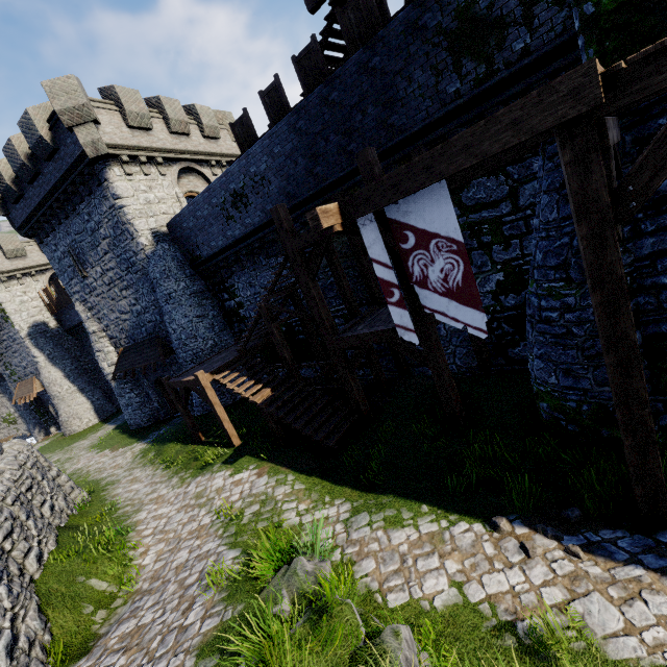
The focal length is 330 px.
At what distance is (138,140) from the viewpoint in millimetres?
17078

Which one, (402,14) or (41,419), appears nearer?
(402,14)

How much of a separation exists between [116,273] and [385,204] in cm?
1877

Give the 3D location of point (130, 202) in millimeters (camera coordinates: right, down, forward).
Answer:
(-10086, -6508, 16594)

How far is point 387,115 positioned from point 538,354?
756cm

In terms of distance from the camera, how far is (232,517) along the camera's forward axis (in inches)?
332

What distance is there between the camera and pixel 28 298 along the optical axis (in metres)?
28.3

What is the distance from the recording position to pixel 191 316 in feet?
56.9

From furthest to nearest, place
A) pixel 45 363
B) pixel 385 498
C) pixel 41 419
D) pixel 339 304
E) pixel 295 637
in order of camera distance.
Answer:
1. pixel 41 419
2. pixel 45 363
3. pixel 339 304
4. pixel 385 498
5. pixel 295 637

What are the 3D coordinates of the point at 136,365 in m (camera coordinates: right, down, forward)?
(-11.81, 1.90, 19.94)

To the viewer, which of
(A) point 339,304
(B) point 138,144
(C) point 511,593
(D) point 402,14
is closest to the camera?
(C) point 511,593

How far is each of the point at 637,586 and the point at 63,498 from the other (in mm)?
15034

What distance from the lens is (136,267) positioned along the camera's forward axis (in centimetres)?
1783

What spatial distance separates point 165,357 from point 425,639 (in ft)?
57.8

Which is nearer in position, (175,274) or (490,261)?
(490,261)

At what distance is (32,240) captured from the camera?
2898 centimetres

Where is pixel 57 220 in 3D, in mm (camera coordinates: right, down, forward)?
(-15679, -6432, 18969)

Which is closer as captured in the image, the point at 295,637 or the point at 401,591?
the point at 295,637

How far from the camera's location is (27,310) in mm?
28047

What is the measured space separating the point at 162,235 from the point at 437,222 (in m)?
16.6

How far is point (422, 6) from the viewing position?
7.95 metres

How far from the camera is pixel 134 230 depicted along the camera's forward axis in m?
16.8

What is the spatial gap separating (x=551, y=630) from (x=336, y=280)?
9348mm
